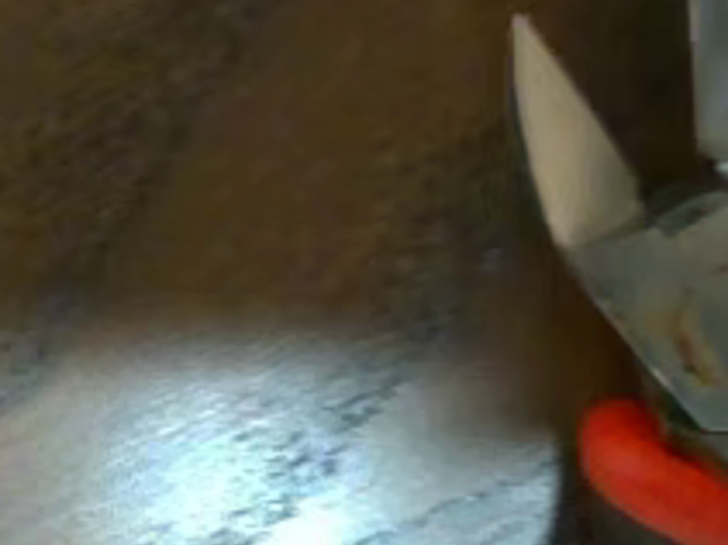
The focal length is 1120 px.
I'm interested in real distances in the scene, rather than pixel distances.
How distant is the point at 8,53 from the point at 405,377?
0.034 metres

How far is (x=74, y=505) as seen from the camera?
84 mm

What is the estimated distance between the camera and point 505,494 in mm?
83

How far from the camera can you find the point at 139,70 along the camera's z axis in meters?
0.072

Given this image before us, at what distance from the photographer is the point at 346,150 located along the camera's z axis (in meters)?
0.074

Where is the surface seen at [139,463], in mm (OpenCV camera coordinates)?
(-17, 14, 82)

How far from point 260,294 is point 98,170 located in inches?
0.53

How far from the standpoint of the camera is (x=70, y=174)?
7.5 centimetres

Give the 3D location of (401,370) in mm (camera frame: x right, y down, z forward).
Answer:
(3, 7, 80)

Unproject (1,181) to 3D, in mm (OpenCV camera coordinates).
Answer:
(-24, -6, 75)

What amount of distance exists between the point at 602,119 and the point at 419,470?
0.028 meters

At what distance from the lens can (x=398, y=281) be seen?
7.7 centimetres

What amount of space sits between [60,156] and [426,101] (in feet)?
0.079

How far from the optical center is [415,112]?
0.073 meters

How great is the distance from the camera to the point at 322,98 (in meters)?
0.073

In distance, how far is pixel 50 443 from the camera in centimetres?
8.2

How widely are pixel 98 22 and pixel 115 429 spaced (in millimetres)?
29
